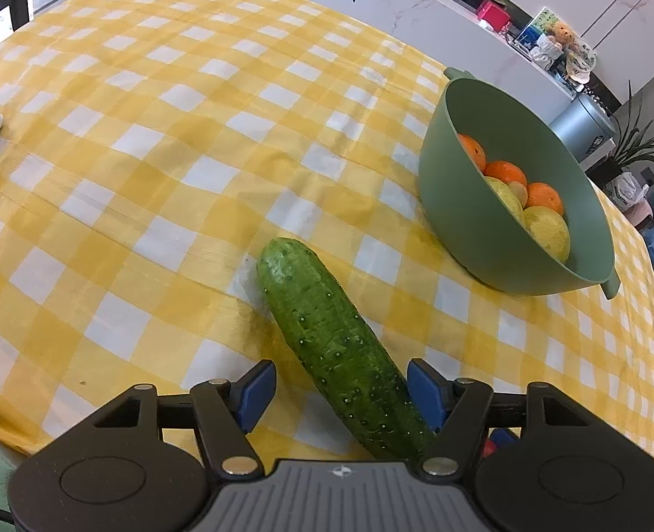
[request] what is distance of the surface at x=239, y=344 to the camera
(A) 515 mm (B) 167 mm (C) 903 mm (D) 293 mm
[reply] (B) 167 mm
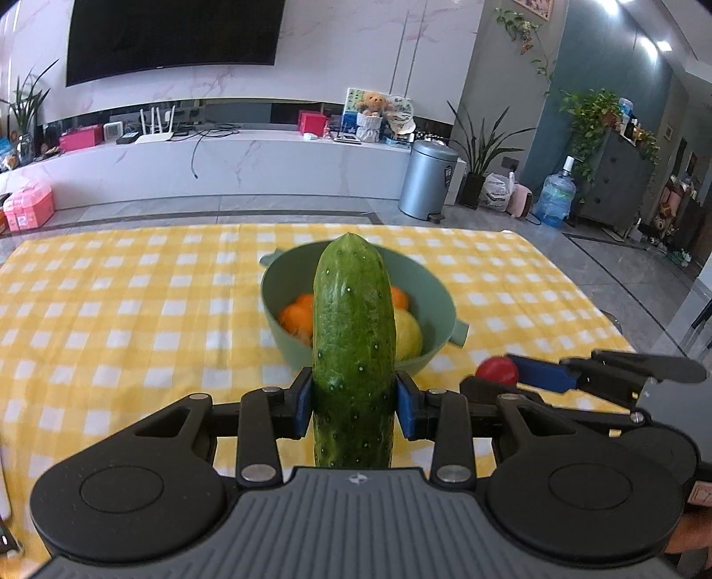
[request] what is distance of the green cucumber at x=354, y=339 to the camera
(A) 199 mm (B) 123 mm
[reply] (B) 123 mm
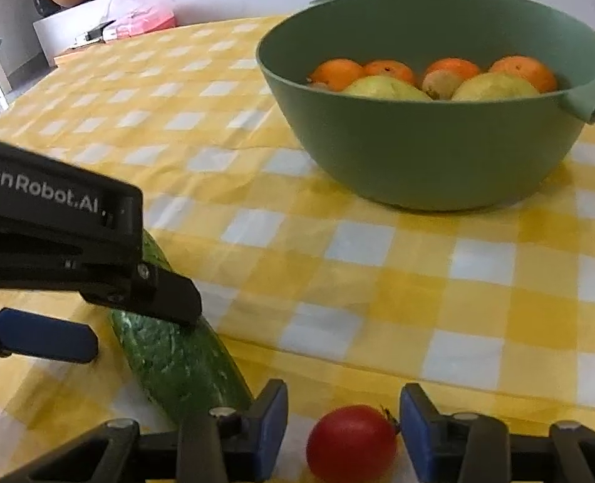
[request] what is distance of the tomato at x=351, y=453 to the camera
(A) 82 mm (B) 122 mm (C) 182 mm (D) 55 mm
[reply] (B) 122 mm
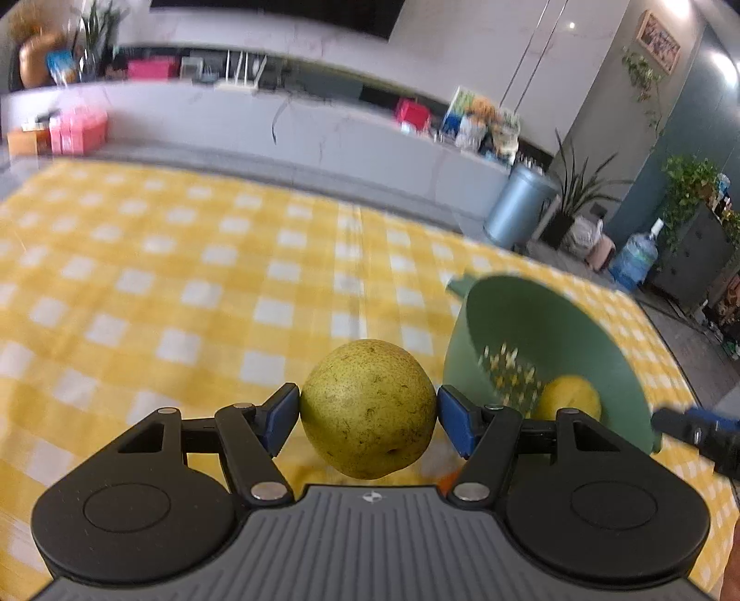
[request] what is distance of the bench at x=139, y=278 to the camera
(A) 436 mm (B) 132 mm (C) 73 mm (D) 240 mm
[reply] (D) 240 mm
